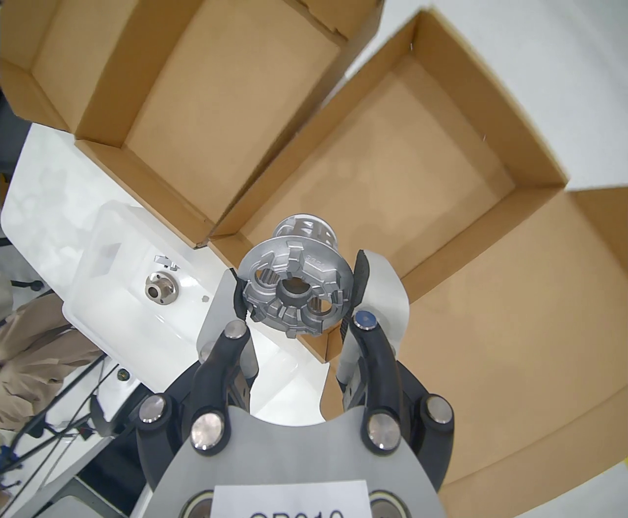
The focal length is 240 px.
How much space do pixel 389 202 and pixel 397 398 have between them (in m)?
0.266

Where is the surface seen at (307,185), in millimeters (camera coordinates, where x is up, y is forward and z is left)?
(97, 307, 1)

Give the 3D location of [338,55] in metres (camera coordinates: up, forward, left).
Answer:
(0.207, 0.224, -0.031)

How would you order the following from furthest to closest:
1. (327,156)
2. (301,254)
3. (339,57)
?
(327,156)
(339,57)
(301,254)

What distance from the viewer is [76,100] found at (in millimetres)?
257

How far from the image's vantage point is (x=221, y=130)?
0.307 metres

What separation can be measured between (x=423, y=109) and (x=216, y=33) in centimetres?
28.2

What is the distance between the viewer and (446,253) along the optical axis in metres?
0.279

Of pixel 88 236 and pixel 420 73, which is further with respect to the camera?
pixel 88 236

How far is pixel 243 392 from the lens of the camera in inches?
3.33

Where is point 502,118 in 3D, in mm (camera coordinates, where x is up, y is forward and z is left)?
(137, 208, -187)

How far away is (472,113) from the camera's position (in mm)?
235

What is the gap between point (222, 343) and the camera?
0.271 ft

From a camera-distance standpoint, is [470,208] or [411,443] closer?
[411,443]

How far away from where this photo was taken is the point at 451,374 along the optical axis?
254 millimetres

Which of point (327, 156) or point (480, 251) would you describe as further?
point (327, 156)

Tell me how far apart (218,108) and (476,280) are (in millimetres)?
374

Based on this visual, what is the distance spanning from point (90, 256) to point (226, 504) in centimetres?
35.8

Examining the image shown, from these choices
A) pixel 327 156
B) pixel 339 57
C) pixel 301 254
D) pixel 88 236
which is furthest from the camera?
pixel 88 236

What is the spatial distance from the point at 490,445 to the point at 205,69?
57.4cm

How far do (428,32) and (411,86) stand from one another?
6.0 centimetres

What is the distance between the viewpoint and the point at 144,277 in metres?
0.389

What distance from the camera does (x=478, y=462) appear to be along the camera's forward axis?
25.0 centimetres
